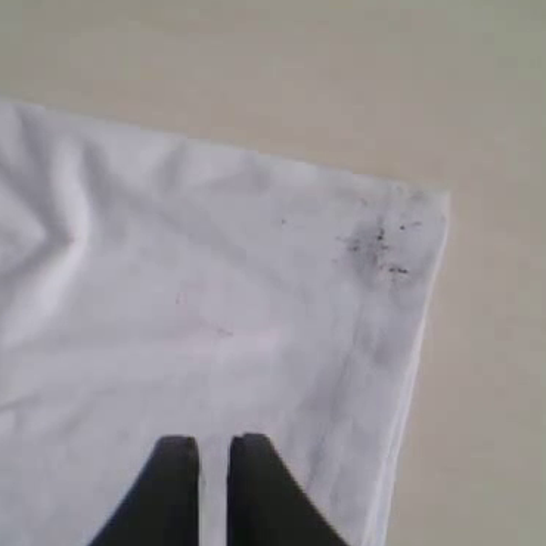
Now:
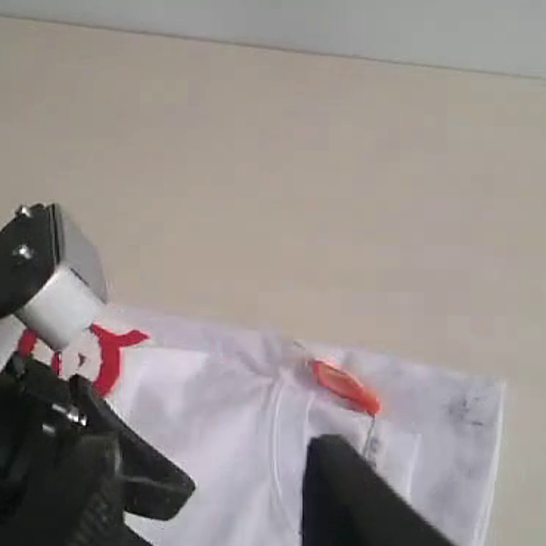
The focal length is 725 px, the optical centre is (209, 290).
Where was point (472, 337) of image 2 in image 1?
[402, 117]
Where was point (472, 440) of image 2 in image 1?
[390, 297]
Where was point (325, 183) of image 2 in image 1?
out of view
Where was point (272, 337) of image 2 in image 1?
[52, 111]
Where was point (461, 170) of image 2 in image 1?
out of view
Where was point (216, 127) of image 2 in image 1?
out of view
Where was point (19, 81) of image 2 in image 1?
out of view
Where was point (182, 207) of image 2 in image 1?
out of view
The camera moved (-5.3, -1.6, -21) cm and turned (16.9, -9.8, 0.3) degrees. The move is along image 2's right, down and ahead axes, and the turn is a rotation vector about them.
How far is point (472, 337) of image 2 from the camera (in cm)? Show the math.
Same point in image 1: (402, 117)
Lens distortion: small
With the camera's turn undone = (402, 117) rotated by (-16.9, 9.8, -0.3) degrees = (536, 329)
Disparity in x = 536 - 472 = 64 px
Pixels from centre = 536 - 209 = 327 px
Depth = (focal length · move right - pixels from centre · move ahead) / disparity = (725 · (-5.3) - 327 · (-21)) / 64 = (-3842.5 - (-6867)) / 64 = 3024.5 / 64 = 47.3 cm
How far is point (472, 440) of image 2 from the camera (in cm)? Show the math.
Same point in image 1: (390, 297)
Lens distortion: small
With the camera's turn undone = (390, 297) rotated by (-16.9, 9.8, -0.3) degrees = (544, 525)
Disparity in y = 525 - 440 = 85 px
Pixels from centre = 525 - 290 = 235 px
Depth = (focal length · move down - pixels from centre · move ahead) / disparity = (725 · (-1.6) - 235 · (-21)) / 85 = (-1160 - (-4935)) / 85 = 3775 / 85 = 44.4 cm
